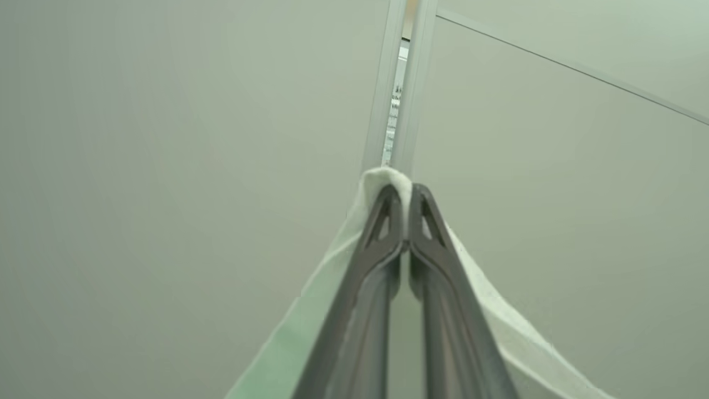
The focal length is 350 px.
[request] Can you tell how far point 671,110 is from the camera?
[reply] 70.2 centimeters
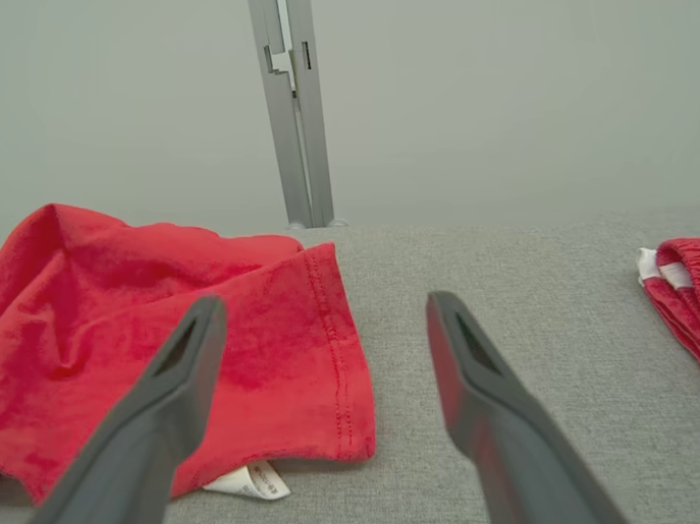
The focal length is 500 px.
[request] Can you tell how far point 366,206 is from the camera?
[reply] 77.9 centimeters
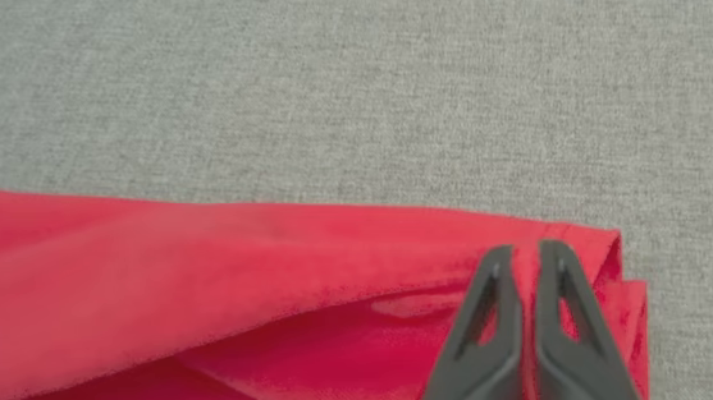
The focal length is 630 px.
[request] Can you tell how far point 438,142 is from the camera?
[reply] 20.6 centimeters
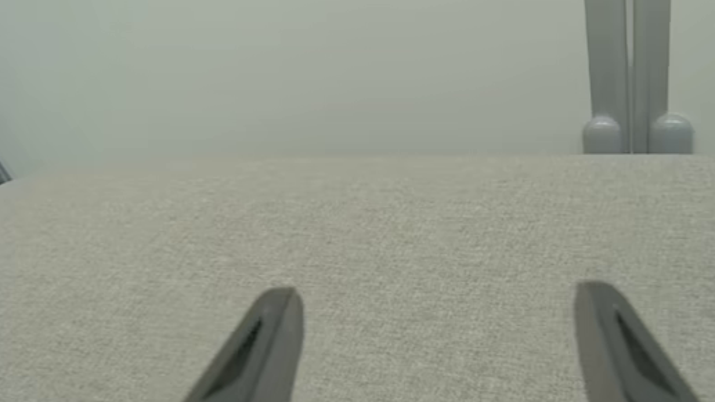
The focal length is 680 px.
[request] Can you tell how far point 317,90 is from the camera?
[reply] 81.1 centimeters
